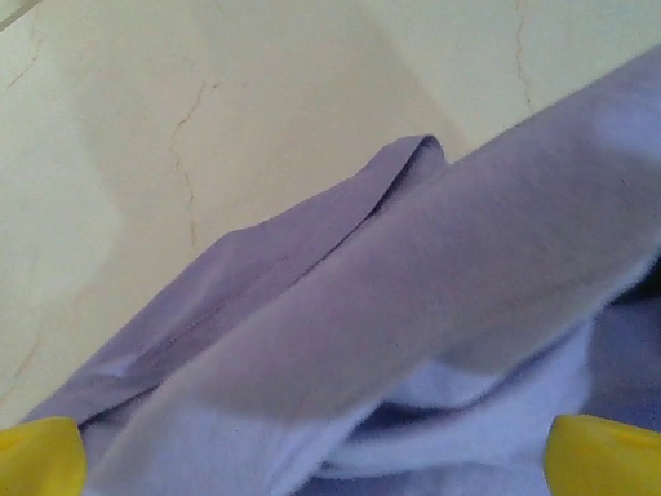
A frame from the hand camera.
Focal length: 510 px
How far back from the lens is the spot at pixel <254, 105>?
15.4 in
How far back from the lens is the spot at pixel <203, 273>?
12.3 in
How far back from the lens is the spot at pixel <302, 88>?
15.5 in
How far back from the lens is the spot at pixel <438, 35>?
16.1 in
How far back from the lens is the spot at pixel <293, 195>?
13.8 in
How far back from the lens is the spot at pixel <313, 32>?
16.6 in
